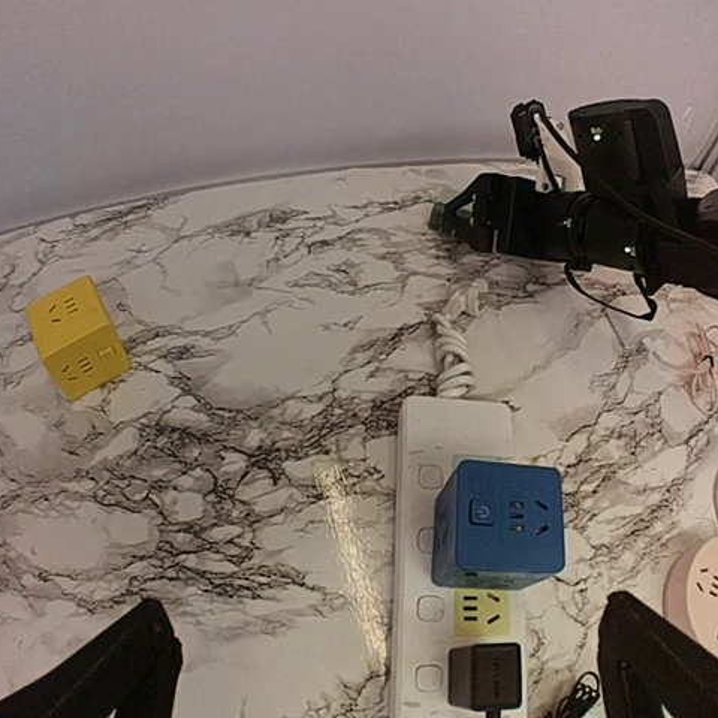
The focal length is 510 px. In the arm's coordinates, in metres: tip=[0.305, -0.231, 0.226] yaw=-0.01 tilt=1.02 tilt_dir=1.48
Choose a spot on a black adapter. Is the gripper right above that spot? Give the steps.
Black adapter: at (483, 669)
Going straight down, the gripper lands at: (341, 654)
Gap right in the image ≈ 0.066 m
Gap up in the image ≈ -0.010 m
Image right, in the arm's axes = (cos(yaw), sin(yaw)) = (cos(-0.01), sin(-0.01)) = (1.000, -0.010)
Image up, in the arm's axes = (-sin(yaw), cos(yaw)) = (0.010, 1.000)
Move = gap right × image right + gap up × image up = 0.066 × (1.000, -0.010) + (-0.010) × (0.010, 1.000) = (0.066, -0.011) m
New position = tip + move = (0.305, -0.231) + (0.066, -0.011) = (0.371, -0.242) m
Distance to move = √(0.066² + (-0.011)²) = 0.067 m
Lined up (within 0.02 m)? 0.067 ≥ 0.02, so no
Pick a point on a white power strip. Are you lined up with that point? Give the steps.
White power strip: at (443, 433)
Going straight down, the gripper lands at: (341, 654)
Gap right in the image ≈ 0.064 m
Gap up in the image ≈ 0.143 m
Image right, in the arm's axes = (cos(yaw), sin(yaw)) = (cos(-0.01), sin(-0.01)) = (1.000, -0.010)
Image up, in the arm's axes = (-sin(yaw), cos(yaw)) = (0.010, 1.000)
Move = gap right × image right + gap up × image up = 0.064 × (1.000, -0.010) + 0.143 × (0.010, 1.000) = (0.065, 0.142) m
New position = tip + move = (0.305, -0.231) + (0.065, 0.142) = (0.370, -0.089) m
Distance to move = √(0.065² + 0.142²) = 0.156 m
Lined up (within 0.02 m)? 0.156 ≥ 0.02, so no
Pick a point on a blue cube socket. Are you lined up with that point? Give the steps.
Blue cube socket: at (500, 519)
Going straight down, the gripper lands at: (341, 654)
Gap right in the image ≈ 0.075 m
Gap up in the image ≈ 0.064 m
Image right, in the arm's axes = (cos(yaw), sin(yaw)) = (cos(-0.01), sin(-0.01)) = (1.000, -0.010)
Image up, in the arm's axes = (-sin(yaw), cos(yaw)) = (0.010, 1.000)
Move = gap right × image right + gap up × image up = 0.075 × (1.000, -0.010) + 0.064 × (0.010, 1.000) = (0.076, 0.063) m
New position = tip + move = (0.305, -0.231) + (0.076, 0.063) = (0.381, -0.168) m
Distance to move = √(0.076² + 0.063²) = 0.099 m
Lined up (within 0.02 m)? 0.099 ≥ 0.02, so no
